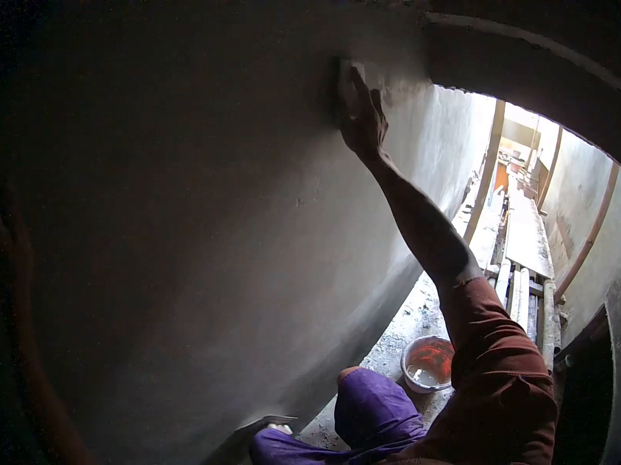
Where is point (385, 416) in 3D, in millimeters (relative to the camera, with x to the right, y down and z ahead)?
(178, 452, 435)

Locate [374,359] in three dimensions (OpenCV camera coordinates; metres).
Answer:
(0.263, 0.538, 0.879)

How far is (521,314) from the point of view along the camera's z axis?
2.534 feet

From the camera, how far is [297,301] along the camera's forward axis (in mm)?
567

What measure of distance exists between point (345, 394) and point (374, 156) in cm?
59.3

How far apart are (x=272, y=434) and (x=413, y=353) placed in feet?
2.011

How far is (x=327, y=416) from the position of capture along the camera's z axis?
0.686 meters

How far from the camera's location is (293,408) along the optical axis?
0.824 meters

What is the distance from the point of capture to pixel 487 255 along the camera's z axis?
1.289m

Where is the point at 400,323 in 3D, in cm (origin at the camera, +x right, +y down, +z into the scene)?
(41.8, 42.9, 101.0)

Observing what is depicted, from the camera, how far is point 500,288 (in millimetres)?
969

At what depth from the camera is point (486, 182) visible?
102.7 cm

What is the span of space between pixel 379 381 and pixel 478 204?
1066 millimetres

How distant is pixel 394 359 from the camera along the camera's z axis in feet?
2.822

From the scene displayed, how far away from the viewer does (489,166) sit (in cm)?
97.1
